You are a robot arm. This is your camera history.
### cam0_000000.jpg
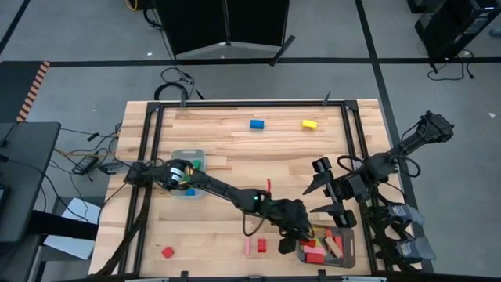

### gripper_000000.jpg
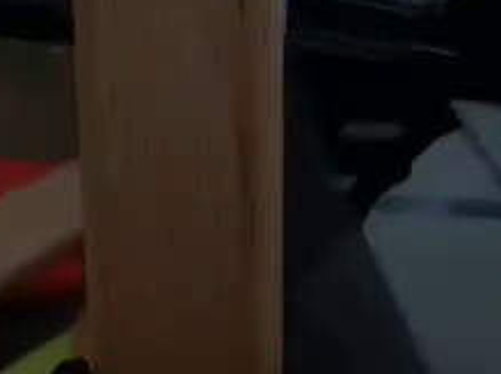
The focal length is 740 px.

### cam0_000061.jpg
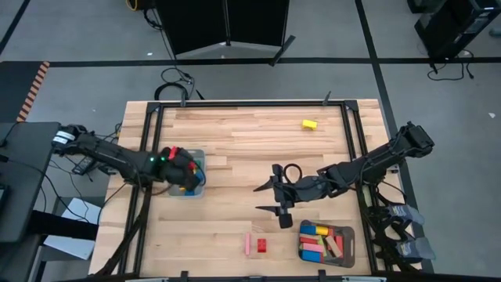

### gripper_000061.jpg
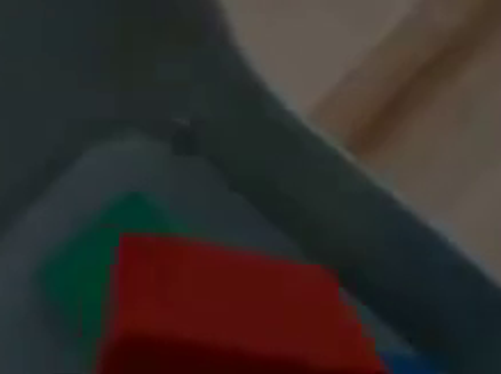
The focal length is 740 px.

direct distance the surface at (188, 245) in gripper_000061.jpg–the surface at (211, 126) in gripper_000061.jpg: 7.9 cm
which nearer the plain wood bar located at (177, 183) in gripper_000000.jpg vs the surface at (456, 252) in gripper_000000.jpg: The plain wood bar located at (177, 183) in gripper_000000.jpg
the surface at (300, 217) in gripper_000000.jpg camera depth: 22.6 cm
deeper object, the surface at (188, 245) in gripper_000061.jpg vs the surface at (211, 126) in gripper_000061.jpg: The surface at (211, 126) in gripper_000061.jpg
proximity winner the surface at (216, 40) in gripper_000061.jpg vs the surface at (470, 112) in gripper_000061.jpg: The surface at (216, 40) in gripper_000061.jpg
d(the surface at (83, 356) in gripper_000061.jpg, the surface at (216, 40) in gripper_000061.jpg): 8.8 cm
